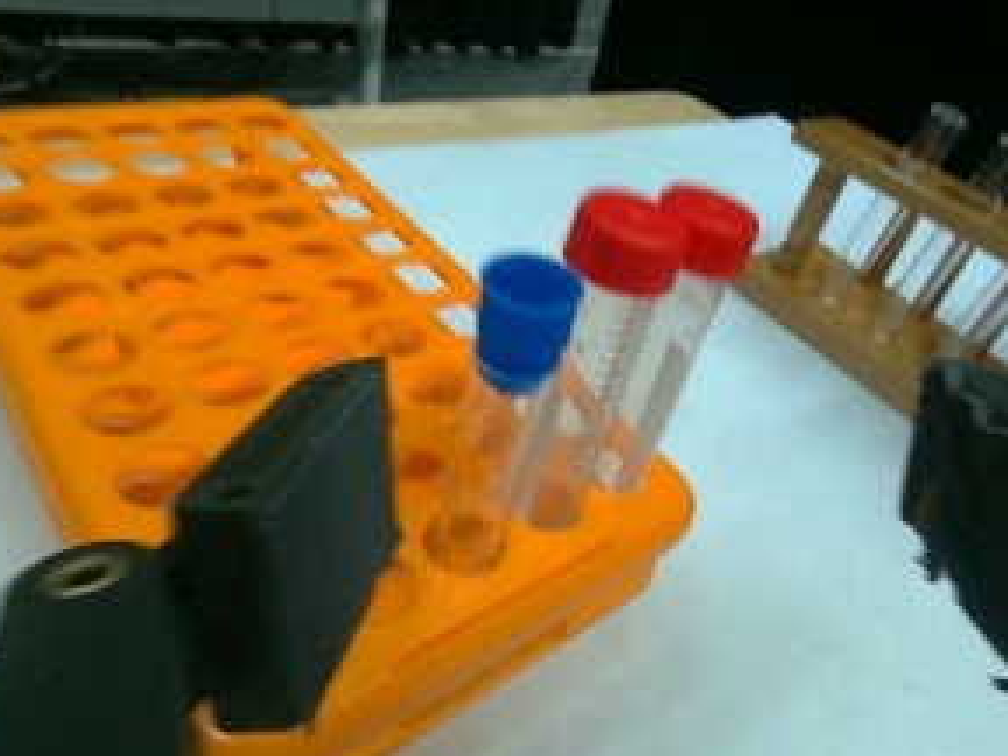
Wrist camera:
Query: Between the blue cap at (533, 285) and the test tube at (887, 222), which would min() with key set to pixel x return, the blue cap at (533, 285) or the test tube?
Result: the blue cap
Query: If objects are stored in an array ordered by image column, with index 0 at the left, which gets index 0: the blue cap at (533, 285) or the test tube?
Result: the blue cap
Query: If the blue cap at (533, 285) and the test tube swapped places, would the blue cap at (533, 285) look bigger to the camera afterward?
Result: no
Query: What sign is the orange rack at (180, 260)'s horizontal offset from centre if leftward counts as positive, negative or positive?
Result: positive
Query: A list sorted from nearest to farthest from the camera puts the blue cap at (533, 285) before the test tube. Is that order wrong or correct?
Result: correct
